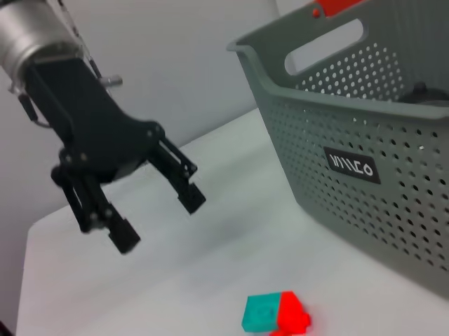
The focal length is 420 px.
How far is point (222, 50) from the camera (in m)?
0.802
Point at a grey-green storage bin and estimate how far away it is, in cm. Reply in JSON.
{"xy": [384, 202], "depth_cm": 29.6}
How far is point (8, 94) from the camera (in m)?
0.695
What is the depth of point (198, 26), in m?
0.775
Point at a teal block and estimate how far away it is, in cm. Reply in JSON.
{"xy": [262, 307], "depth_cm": 34.6}
